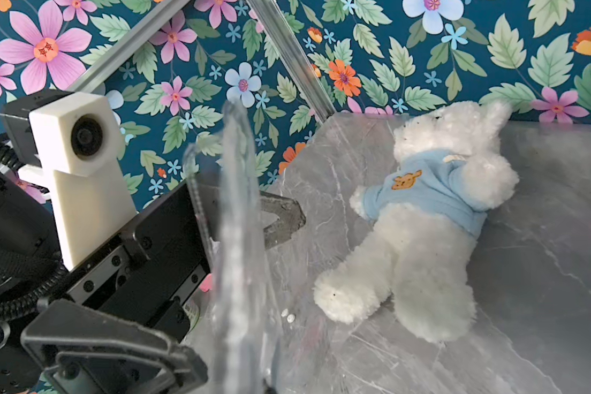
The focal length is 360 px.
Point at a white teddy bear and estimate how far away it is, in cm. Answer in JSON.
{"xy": [452, 179], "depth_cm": 38.7}
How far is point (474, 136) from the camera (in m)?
0.414
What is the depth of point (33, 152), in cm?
17.2
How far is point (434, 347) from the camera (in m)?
0.384
